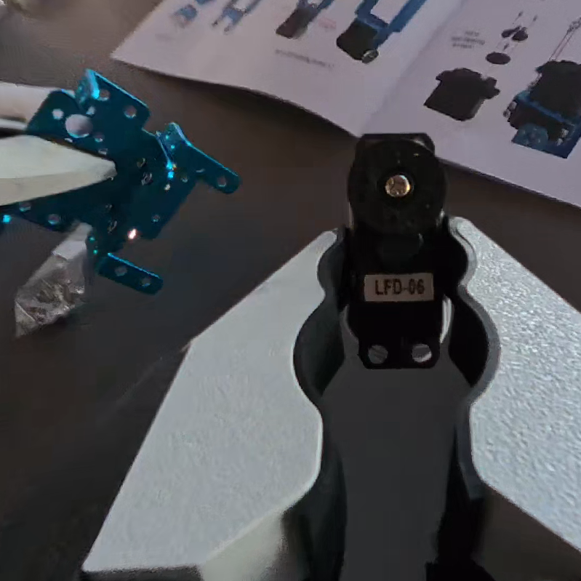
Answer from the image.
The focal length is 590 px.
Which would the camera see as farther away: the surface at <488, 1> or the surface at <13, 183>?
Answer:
Comparing the surface at <488, 1> with the surface at <13, 183>, the object at greater depth is the surface at <488, 1>.
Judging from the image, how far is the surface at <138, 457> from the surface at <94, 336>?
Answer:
The Euclidean distance from the surface at <138, 457> to the surface at <94, 336> measures 186 mm.
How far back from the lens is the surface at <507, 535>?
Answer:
The photo places the surface at <507, 535> at a depth of 66 mm.
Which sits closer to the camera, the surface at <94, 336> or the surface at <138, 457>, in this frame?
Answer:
Weighing the surface at <94, 336> against the surface at <138, 457> for camera distance, the nearer is the surface at <138, 457>.
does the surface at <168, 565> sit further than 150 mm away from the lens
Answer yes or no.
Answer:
no
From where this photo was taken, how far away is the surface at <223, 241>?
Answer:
The surface at <223, 241> is at a depth of 251 mm.
